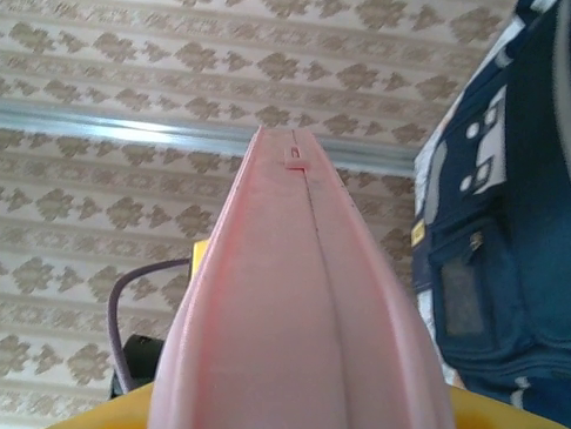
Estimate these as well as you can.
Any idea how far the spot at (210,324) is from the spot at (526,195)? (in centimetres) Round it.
35cm

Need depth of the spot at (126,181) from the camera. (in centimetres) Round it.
92cm

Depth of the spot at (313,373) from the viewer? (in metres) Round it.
0.06m

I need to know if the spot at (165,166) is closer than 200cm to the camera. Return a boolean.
True

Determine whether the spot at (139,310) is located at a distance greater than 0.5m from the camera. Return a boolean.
True

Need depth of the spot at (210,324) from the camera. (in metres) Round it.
0.07m

